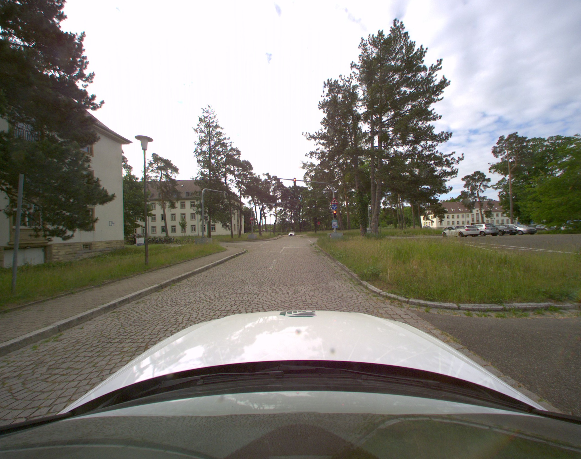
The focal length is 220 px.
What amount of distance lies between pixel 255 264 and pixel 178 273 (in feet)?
10.6

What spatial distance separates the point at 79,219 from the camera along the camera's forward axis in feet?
38.2

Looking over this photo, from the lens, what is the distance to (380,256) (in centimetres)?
820

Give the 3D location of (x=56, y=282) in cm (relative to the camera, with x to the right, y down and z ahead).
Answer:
(-650, 146, 594)

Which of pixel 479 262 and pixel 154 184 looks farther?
pixel 154 184

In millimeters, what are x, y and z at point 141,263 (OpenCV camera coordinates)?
(-6218, 1437, 8864)

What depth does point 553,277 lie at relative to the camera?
505 cm

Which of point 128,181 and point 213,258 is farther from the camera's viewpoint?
point 128,181

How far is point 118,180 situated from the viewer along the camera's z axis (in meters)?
23.5

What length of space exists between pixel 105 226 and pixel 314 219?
132 ft

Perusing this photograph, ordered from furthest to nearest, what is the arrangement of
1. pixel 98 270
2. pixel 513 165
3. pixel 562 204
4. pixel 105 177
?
pixel 513 165 > pixel 562 204 > pixel 105 177 > pixel 98 270

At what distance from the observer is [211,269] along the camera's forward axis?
32.7ft

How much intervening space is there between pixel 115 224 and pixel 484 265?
29519 millimetres

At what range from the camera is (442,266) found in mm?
5893

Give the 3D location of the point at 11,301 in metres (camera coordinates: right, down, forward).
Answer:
(-6.03, 1.54, 4.64)

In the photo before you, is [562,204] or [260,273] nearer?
[260,273]

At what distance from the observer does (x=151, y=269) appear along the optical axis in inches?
346

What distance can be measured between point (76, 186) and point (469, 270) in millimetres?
14923

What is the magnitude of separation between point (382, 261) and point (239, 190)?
37508 mm

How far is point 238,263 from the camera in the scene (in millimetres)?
11185

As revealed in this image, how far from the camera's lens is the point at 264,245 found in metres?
24.2

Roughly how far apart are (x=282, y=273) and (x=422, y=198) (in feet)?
70.8

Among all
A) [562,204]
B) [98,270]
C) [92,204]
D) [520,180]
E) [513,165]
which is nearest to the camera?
[98,270]
